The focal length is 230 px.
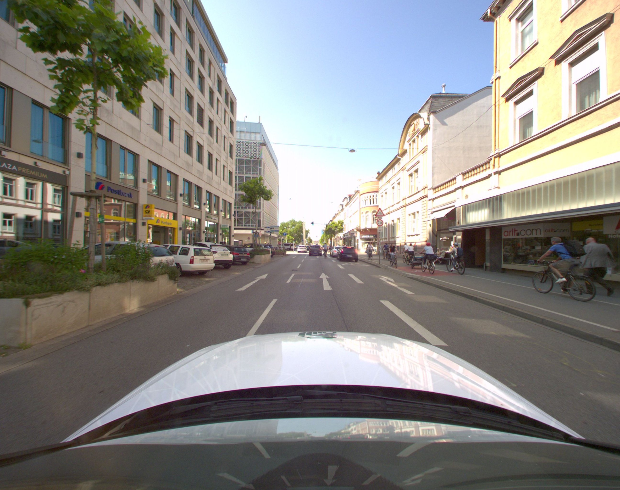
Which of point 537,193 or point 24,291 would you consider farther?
point 537,193

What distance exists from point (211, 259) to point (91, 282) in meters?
6.77

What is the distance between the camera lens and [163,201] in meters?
20.5

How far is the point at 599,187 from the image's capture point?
8.81 meters

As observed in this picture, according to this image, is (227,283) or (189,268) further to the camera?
(189,268)

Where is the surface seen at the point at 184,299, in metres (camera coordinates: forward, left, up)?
(6.82, 3.83, -1.62)

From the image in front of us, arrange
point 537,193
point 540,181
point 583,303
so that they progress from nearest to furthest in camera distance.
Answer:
point 583,303, point 540,181, point 537,193

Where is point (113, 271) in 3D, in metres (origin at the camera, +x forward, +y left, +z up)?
(5.46, 4.72, -0.64)

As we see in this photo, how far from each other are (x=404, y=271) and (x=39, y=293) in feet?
47.4

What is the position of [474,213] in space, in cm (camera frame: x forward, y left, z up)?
(1472, -1016, 187)

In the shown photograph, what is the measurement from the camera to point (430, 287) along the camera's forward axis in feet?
29.6

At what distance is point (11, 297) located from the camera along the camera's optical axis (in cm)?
370

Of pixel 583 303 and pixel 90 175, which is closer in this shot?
pixel 90 175

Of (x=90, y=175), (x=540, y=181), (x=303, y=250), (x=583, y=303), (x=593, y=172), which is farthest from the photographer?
(x=303, y=250)

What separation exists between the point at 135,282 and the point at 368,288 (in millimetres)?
6972

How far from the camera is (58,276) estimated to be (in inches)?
167

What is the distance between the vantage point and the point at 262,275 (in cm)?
1218

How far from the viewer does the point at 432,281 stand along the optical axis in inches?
389

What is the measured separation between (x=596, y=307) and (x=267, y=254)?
19.9m

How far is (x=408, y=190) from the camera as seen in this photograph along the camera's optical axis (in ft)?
83.0

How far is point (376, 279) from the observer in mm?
10891

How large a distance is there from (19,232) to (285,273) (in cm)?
3911

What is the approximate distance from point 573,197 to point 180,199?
1088 inches
